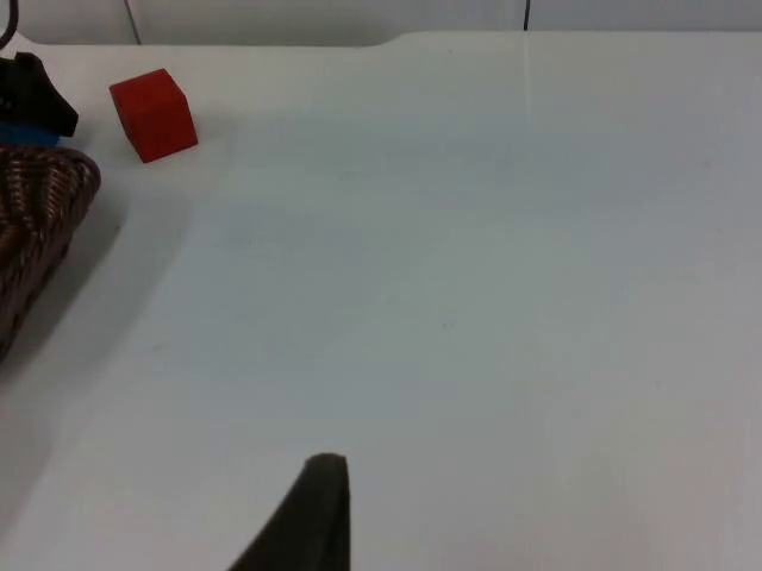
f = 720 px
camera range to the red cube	58.1 centimeters
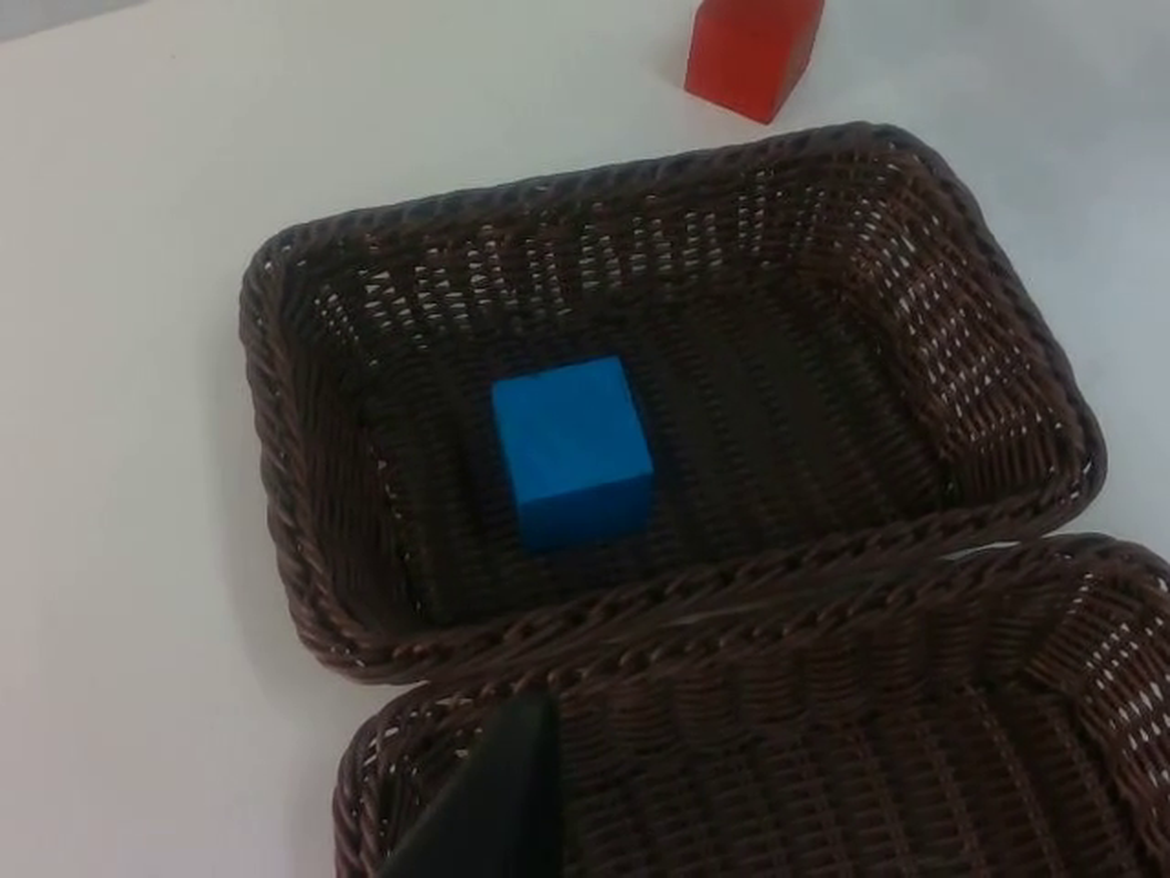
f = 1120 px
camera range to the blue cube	39.4 centimeters
